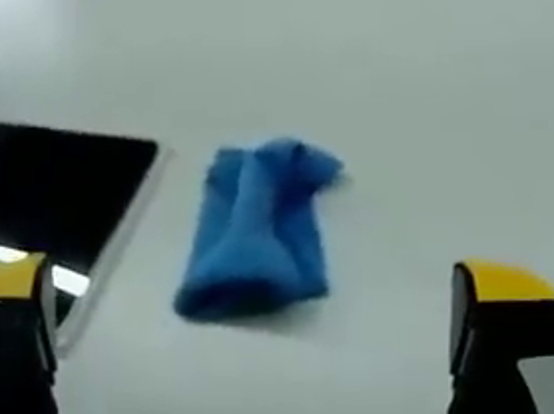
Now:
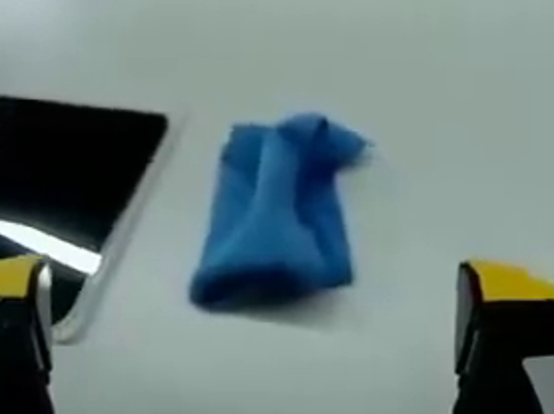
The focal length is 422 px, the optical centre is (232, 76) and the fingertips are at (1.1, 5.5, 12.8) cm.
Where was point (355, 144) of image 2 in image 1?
[331, 166]
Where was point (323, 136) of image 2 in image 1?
[300, 159]
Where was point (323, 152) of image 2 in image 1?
[300, 174]
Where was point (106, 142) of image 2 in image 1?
[99, 166]
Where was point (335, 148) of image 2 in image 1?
[311, 170]
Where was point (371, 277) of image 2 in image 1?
[347, 289]
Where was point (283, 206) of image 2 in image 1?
[261, 224]
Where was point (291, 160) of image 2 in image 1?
[269, 182]
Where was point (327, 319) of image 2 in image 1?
[306, 329]
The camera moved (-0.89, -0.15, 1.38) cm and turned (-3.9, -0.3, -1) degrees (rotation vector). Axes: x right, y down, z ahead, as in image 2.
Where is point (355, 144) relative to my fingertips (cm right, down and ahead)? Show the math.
Same point in image 1: (331, 166)
Lens distortion: small
With the camera's turn undone = (331, 166) rotated by (3.9, 0.3, 1) degrees = (331, 138)
Parallax in x = 331 − 355 = -24 px
Pixels from centre = 331 − 232 = 99 px
Depth = (focal length × move right − pixels from centre × move ahead) ÷ parallax = (422 × (-0.89) − 99 × 1.38) ÷ (-24) = (-375.58 − 136.62) ÷ (-24) = -512.2 ÷ (-24) = 21.3 cm
Right of the camera ≈ 6.5 cm
Down from the camera ≈ 3.6 cm
From the fingertips = (right, down, depth) − fingertips = (6.5, 3.6, 21.3) − (1.1, 5.5, 12.8) = (5.4, -1.9, 8.5) cm
Is that point where the fingertips would close? no
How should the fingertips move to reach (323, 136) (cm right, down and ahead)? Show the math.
Same point in image 1: (300, 159)
Lens distortion: small
With the camera's turn undone = (300, 159) rotated by (3.9, 0.3, 1) degrees = (300, 131)
Parallax in x = 300 − 323 = -23 px
Pixels from centre = 300 − 232 = 68 px
Depth = (focal length × move right − pixels from centre × move ahead) ÷ parallax = (422 × (-0.89) − 68 × 1.38) ÷ (-23) = (-375.58 − 93.84) ÷ (-23) = -469.42 ÷ (-23) = 20.4 cm
Right of the camera = (x − centre x) × depth ÷ focal length = (323 − 232) × 20.4 ÷ 422 = 4.4 cm
Down from the camera = (y − centre y) × depth ÷ focal length = (136 − 76) × 20.4 ÷ 422 = 2.9 cm
From the fingertips = (right, down, depth) − fingertips = (4.4, 2.9, 20.4) − (1.1, 5.5, 12.8) = (3.3, -2.6, 7.6) cm
Is that point where the fingertips would close? no
